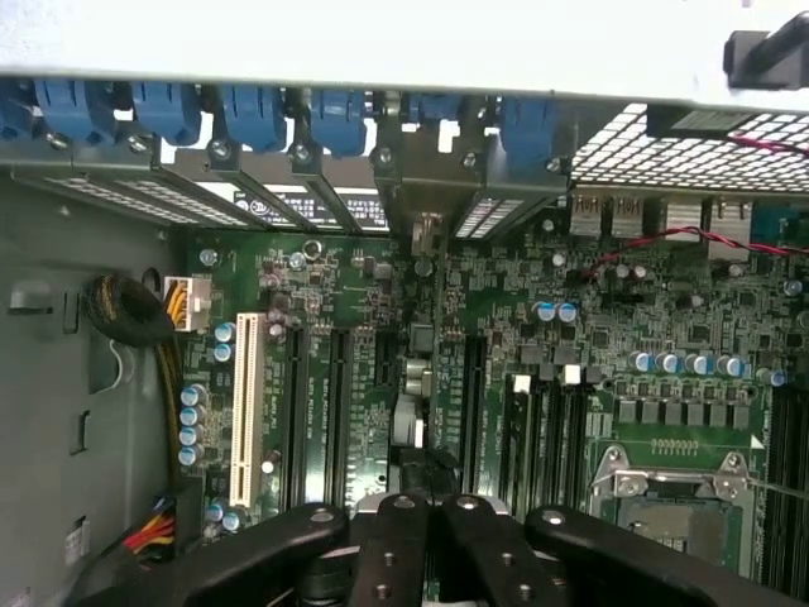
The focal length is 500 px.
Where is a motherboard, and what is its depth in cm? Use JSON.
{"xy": [585, 382], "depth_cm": 21.4}
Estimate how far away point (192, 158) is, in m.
0.124
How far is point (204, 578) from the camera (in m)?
0.078
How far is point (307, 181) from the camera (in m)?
0.132
